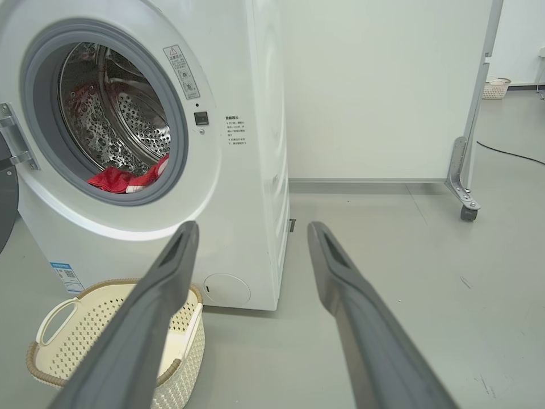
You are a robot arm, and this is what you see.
Need the closer of the spot at (424, 324) and the small basket seen at (494, 87) to the camera. The spot at (424, 324).
How far does the spot at (130, 338) lie from the point of view of this shot in m? Round it. 0.06 metres.
Measure how much further back the spot at (319, 204) is relative to the spot at (51, 204). Use m. Round it. 0.56 metres.
For this image, determine the depth of the spot at (129, 278). Use m. Round it. 0.62 metres.
Kindly provide the distance between the small basket seen at (494, 87) and the spot at (319, 204). Use m. Round it. 2.12 metres.
What's the extra depth of the spot at (484, 196) beyond the spot at (305, 67) in m? Round it. 0.19 metres.
